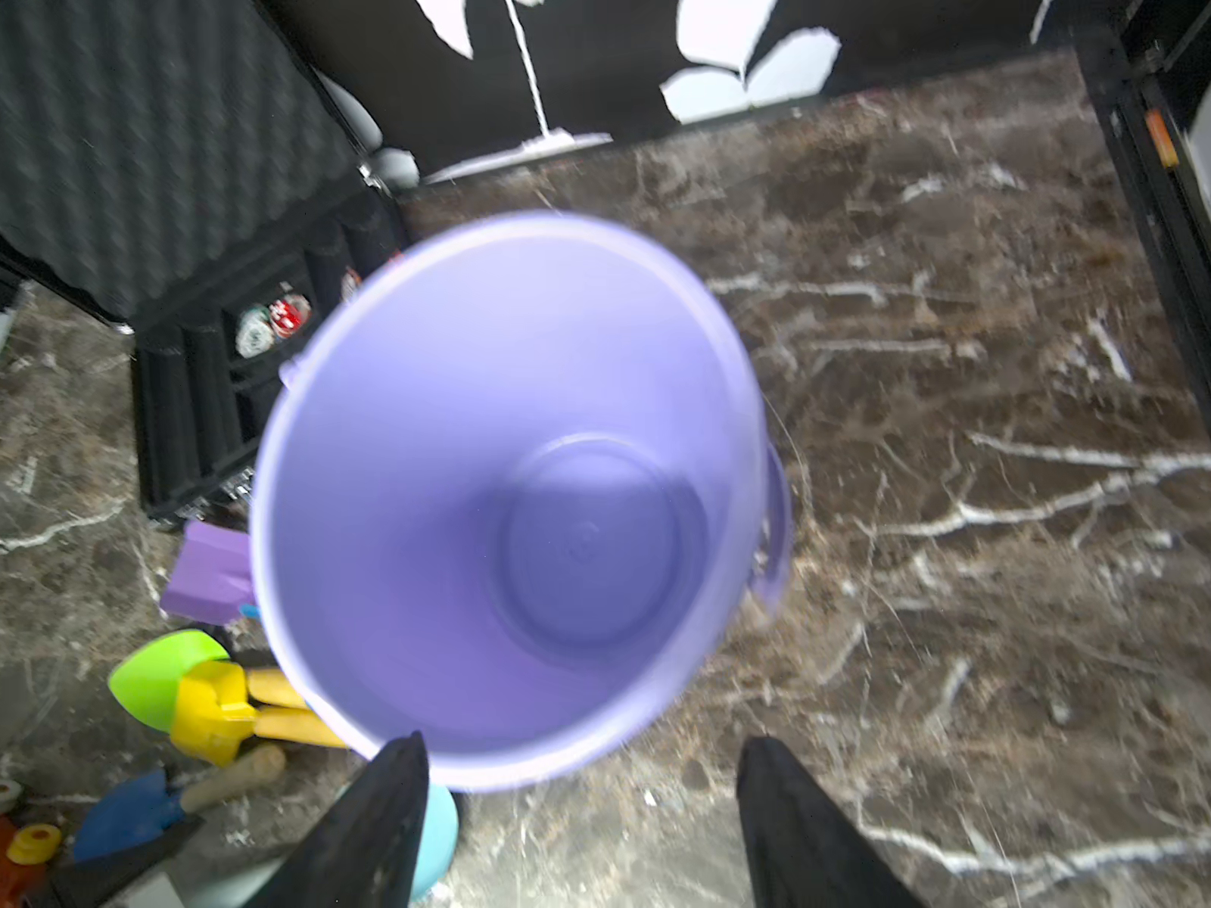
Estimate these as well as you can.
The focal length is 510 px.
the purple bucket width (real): 20 centimeters
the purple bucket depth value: 38 centimeters
